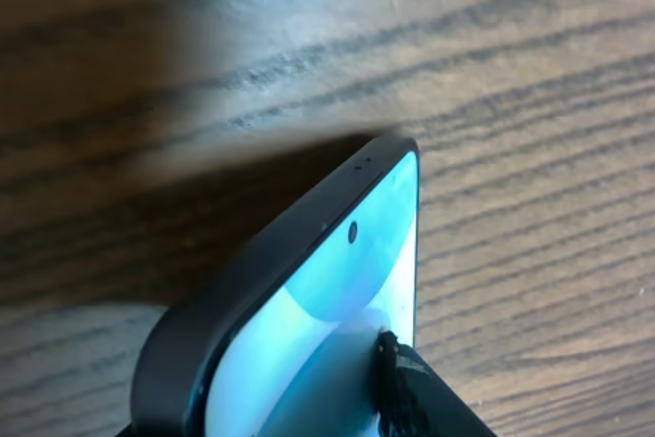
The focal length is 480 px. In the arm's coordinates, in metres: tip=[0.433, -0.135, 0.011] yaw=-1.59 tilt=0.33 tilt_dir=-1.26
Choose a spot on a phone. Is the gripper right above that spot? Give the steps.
Phone: pixel (250, 390)
Spot straight below the gripper: (310, 363)
Error right in the picture ≈ -0.017 m
Error up in the picture ≈ 0.025 m, after correcting for the viewing angle (in raw pixels, the point is below the landing spot)
Picture right, in the arm's axes = (cos(yaw), sin(yaw)) = (cos(-1.59), sin(-1.59)) = (-0.019, -1.000)
Picture up, in the arm's axes = (-sin(yaw), cos(yaw)) = (1.000, -0.019)
Move = error right × picture right + error up × picture up = -0.017 × (-0.019, -1.000) + 0.025 × (1.000, -0.019) = (0.025, 0.017) m
New position = tip + move = (0.433, -0.135) + (0.025, 0.017) = (0.458, -0.118) m
Distance to move = √(0.025² + 0.017²) = 0.030 m
Lined up (within 0.02 m)? 0.030 ≥ 0.02, so no
